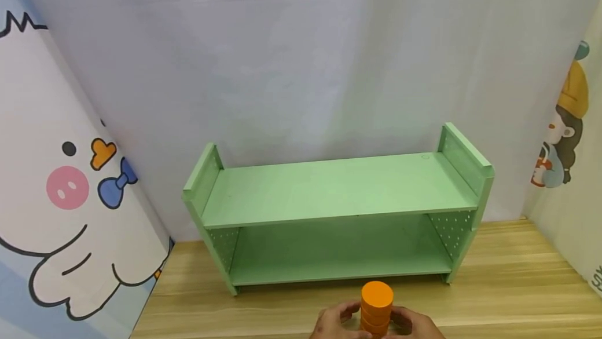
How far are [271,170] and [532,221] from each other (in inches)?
27.73

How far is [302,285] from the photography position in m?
0.693

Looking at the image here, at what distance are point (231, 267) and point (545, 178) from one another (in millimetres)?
805

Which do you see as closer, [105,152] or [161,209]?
[105,152]

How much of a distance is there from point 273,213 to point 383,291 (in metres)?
0.240

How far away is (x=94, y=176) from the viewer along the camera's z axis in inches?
23.57

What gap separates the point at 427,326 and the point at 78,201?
2.243ft

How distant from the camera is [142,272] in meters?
0.711

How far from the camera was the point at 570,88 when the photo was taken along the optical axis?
621mm

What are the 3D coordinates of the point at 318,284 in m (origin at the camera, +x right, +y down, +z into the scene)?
(0.043, 0.310, 0.704)

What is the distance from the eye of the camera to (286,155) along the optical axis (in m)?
0.693

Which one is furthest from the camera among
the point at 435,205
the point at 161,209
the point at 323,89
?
the point at 161,209

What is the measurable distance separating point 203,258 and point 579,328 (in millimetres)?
849

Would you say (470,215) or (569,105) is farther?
(569,105)

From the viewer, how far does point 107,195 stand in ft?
2.053

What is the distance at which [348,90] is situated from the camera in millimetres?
631

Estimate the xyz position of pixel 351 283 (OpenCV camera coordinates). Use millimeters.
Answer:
(123, 306, 704)

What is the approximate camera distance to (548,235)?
28.21 inches

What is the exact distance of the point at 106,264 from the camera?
0.599 m

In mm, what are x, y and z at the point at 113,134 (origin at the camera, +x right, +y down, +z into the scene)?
(-412, -84, 663)

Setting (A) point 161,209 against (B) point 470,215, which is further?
(A) point 161,209

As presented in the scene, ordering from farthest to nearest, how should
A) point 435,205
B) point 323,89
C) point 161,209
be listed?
point 161,209 > point 323,89 > point 435,205

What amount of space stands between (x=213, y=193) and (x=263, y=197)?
10.9 cm
